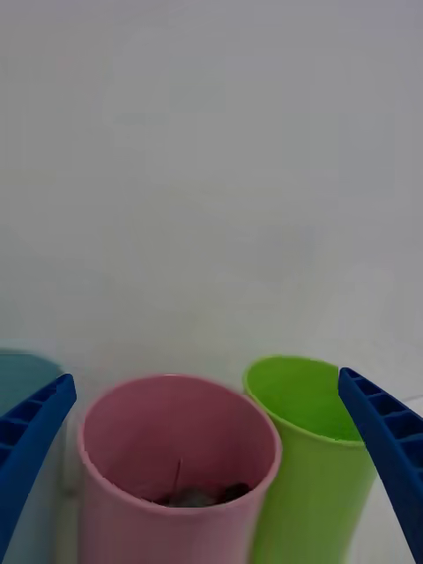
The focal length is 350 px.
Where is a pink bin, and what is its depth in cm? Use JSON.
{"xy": [134, 443], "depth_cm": 35.8}
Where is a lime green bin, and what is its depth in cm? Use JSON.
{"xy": [325, 474], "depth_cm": 31.4}
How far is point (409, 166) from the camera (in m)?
0.57
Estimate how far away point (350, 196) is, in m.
0.54
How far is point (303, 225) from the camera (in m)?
0.51
